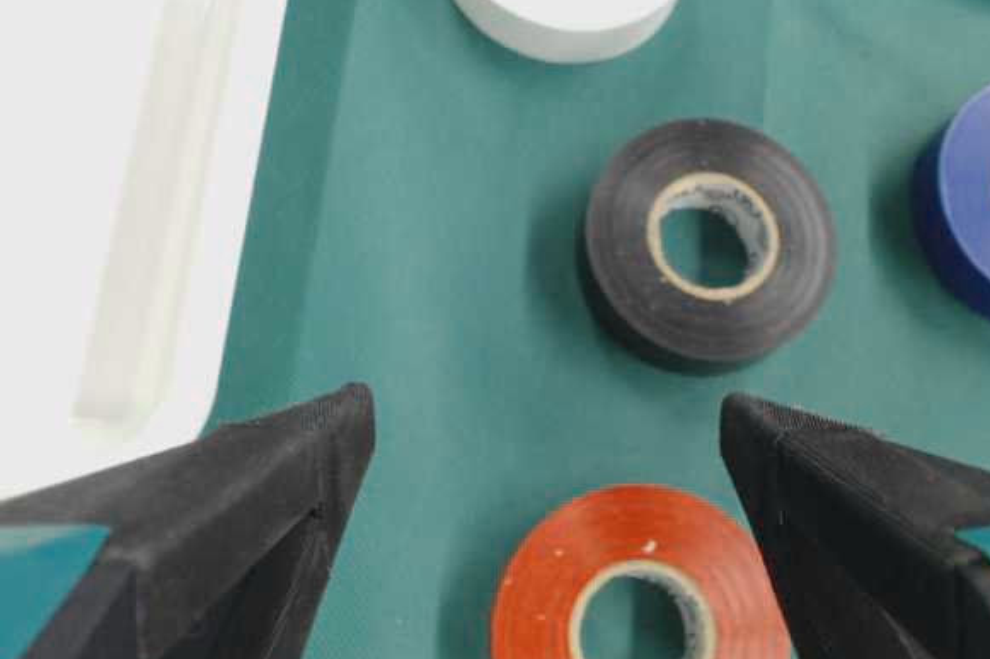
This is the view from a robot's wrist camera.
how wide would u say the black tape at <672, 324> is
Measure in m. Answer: Looks like 0.069 m.
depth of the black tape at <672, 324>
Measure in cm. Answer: Close to 28.4 cm.
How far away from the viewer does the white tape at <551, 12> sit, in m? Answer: Close to 0.301 m.
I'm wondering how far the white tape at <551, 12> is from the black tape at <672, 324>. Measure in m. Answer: Just about 0.094 m.
